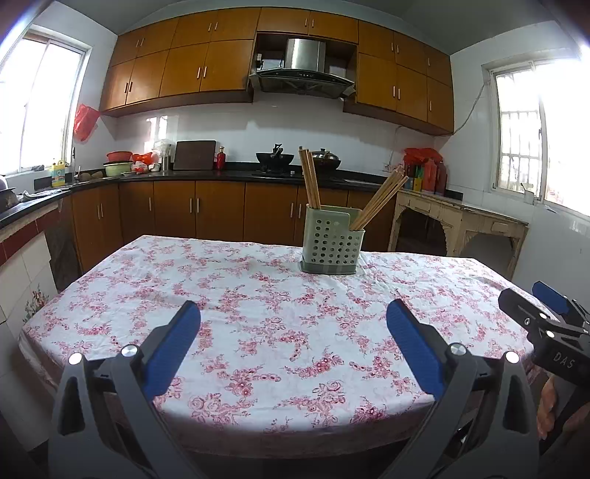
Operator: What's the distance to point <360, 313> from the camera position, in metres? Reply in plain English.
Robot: The camera sees point <360, 313> at a depth of 0.363 metres.
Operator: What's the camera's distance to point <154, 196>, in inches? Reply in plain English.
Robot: The camera sees point <154, 196> at a depth of 59.6 inches.
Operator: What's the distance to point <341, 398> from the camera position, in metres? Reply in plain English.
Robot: Point <341, 398> sits 0.200 metres from the camera.
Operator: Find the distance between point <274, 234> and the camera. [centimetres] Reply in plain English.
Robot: Point <274, 234> sits 169.8 centimetres from the camera.
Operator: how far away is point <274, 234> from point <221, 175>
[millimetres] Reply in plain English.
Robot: The distance of point <221, 175> from point <274, 234> is about 614 millimetres.
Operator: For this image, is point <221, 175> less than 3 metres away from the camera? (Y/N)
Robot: Y
